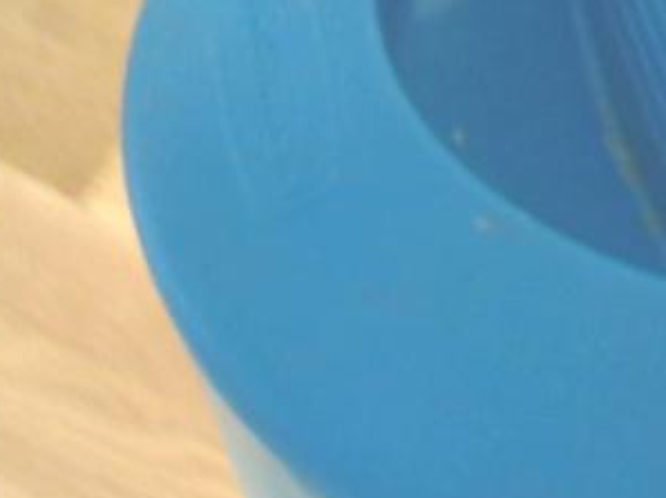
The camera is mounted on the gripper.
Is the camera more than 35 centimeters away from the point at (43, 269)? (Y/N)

Y

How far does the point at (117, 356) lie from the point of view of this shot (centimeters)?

44.4 centimeters

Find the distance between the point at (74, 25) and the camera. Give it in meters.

0.486 meters

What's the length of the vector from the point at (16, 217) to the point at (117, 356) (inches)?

2.4 inches

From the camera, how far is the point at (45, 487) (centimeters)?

43.8 centimeters

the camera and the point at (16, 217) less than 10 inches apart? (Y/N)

N

